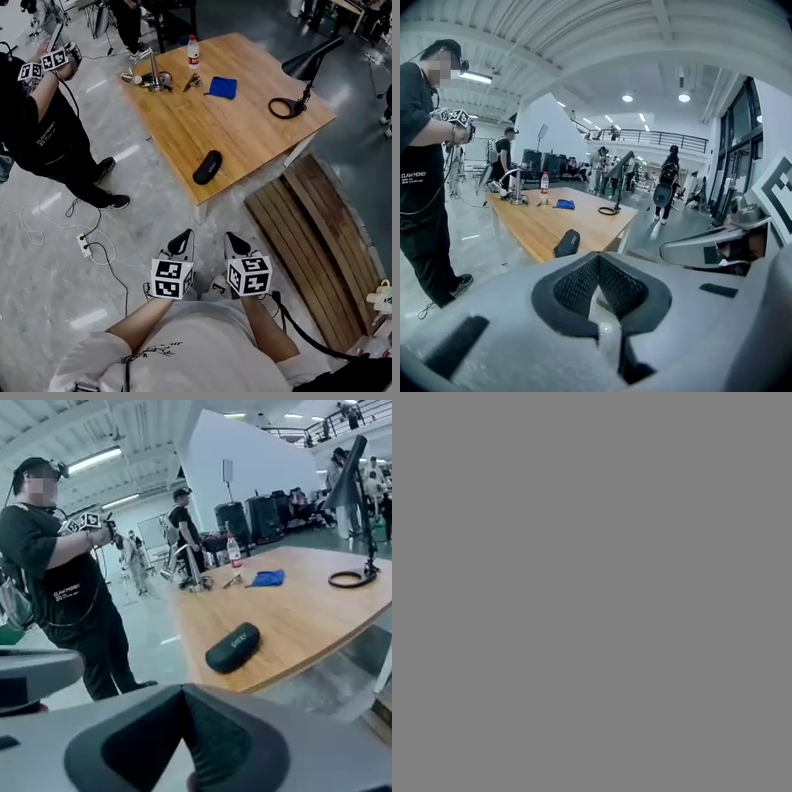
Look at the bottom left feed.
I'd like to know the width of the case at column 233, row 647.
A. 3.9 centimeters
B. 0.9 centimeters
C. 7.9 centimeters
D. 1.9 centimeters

C. 7.9 centimeters

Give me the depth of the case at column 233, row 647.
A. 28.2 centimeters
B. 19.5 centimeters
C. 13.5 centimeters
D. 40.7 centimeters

D. 40.7 centimeters

